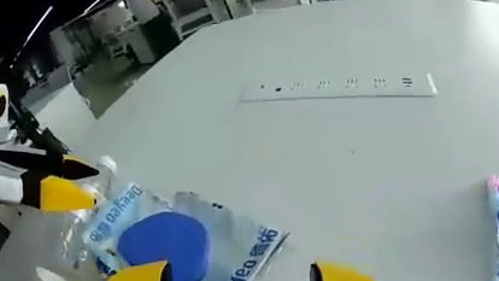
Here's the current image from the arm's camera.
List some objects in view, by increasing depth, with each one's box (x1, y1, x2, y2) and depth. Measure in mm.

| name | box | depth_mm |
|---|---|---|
| clear plastic bottle | [61, 156, 117, 270] | 257 |
| white power strip | [241, 74, 438, 103] | 273 |
| office chair | [102, 31, 125, 59] | 4192 |

